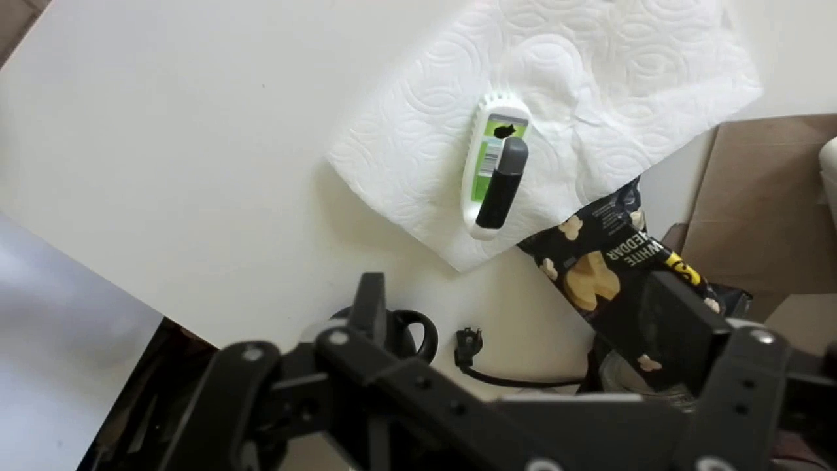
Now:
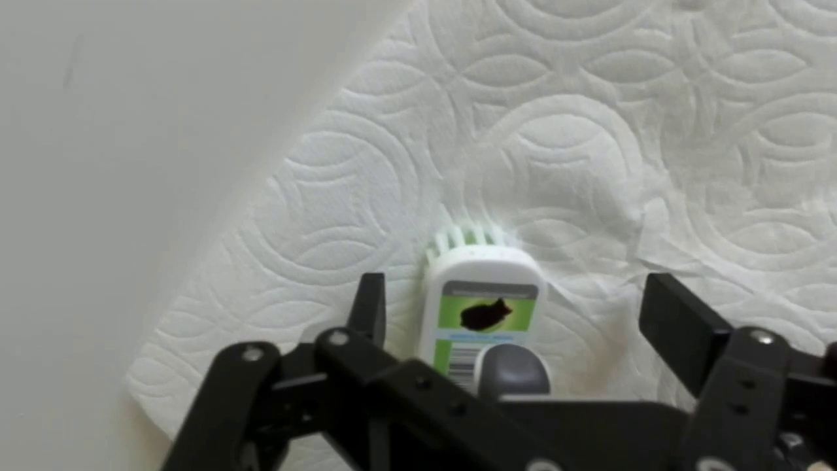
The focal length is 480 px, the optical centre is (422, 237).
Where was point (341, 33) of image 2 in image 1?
out of view
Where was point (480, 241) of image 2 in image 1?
[504, 98]
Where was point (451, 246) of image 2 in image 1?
[491, 100]
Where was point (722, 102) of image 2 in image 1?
[619, 45]
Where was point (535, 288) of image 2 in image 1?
[527, 121]
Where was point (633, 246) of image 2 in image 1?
[573, 109]
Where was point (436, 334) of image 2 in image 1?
[482, 138]
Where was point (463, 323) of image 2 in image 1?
[494, 134]
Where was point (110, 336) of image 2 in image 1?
[320, 132]
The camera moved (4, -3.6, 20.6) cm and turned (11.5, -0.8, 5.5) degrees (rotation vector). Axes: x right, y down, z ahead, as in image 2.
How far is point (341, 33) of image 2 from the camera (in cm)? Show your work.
In image 1: out of view, so can't triangulate
Depth by eye ≈ 13.9 cm
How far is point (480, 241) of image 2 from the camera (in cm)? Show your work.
In image 1: (504, 98)
Lens distortion: small
With the camera's turn undone = (504, 98) rotated by (-11.5, 0.8, -5.5) degrees = (499, 190)
Parallax in y = 190 - 241 = -51 px
Pixels from centre = 190 - 237 = -47 px
Depth = (focal length × move down - pixels from centre × move ahead) / parallax = (480 × (-3.6) - (-47) × 20.6) / (-51) = (-1728 - (-968.2)) / (-51) = -759.8 / (-51) = 14.9 cm
